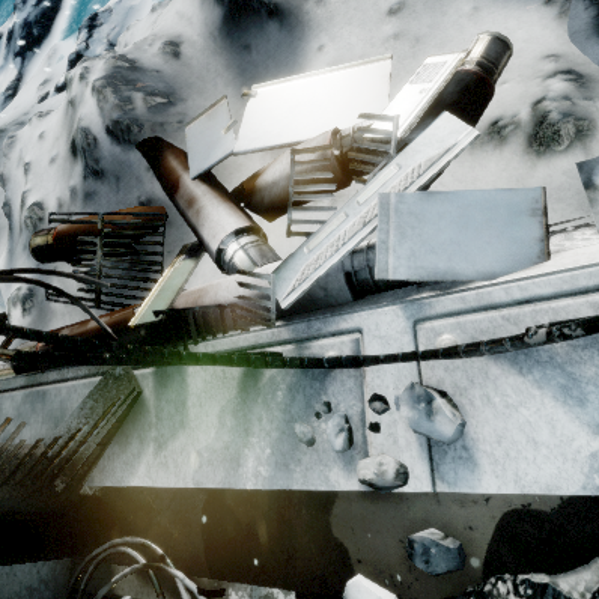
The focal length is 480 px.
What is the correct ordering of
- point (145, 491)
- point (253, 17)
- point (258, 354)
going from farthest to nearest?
point (253, 17) → point (145, 491) → point (258, 354)

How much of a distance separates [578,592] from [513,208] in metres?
1.08

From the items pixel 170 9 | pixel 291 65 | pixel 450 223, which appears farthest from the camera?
pixel 170 9

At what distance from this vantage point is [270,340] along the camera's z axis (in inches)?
77.7

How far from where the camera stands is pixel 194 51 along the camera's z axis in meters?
3.40

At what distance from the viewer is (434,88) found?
1974 mm

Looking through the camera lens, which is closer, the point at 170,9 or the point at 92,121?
the point at 92,121

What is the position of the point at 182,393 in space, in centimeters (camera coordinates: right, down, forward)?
(-53, 41, 213)

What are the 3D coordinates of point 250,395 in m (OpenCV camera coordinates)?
(-0.20, 0.38, 1.95)

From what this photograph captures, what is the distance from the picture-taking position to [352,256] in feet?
6.26

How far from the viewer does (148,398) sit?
88.0 inches

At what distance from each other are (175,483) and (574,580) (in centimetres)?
139

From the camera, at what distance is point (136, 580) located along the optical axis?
6.45 feet

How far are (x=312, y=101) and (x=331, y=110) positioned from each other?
0.50 feet

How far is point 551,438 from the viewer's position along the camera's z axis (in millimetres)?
1400

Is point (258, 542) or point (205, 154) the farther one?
point (205, 154)

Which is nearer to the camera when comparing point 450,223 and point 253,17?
point 450,223

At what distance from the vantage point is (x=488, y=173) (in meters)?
2.04

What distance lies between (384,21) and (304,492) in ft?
8.22

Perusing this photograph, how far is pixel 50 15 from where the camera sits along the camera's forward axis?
7.72m

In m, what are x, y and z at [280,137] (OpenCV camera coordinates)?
(-0.10, -0.82, 2.38)

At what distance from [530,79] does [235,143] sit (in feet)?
4.57

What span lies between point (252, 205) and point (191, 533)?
4.87ft
